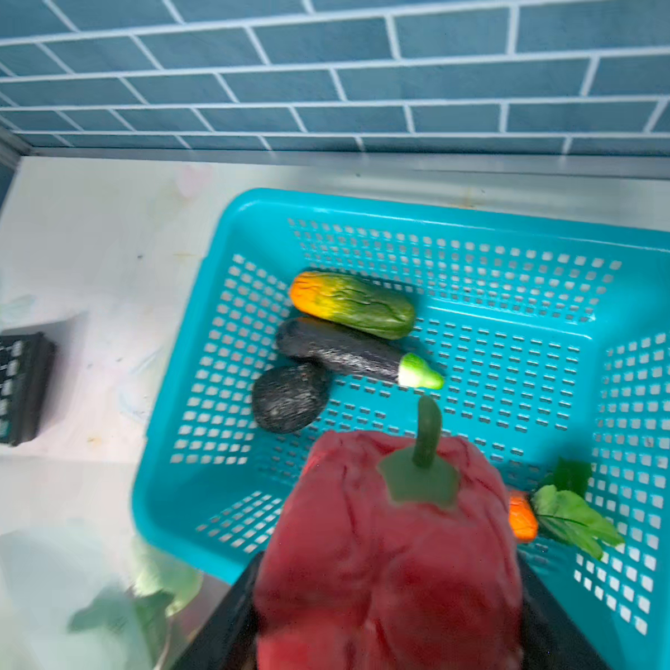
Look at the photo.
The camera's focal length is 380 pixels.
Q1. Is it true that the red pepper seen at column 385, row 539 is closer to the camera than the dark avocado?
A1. yes

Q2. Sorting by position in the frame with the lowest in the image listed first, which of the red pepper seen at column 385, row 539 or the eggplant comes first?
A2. the red pepper

